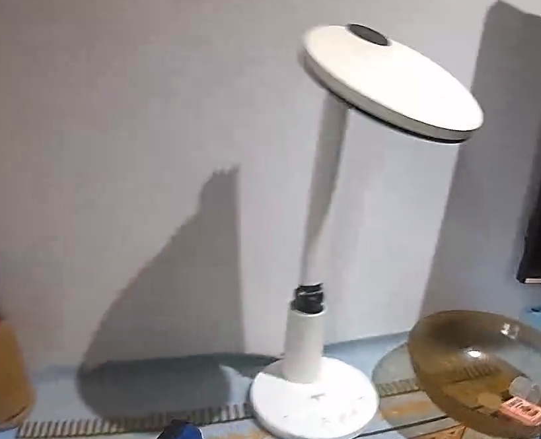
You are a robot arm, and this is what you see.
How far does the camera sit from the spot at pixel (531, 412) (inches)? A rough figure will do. 15
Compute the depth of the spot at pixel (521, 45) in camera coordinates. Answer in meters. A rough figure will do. 0.49
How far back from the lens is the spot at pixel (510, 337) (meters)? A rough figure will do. 0.54
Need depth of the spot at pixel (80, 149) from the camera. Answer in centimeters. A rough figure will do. 43
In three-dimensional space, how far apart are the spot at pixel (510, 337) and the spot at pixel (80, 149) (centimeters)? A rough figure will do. 66
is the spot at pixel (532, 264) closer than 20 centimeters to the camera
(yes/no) no
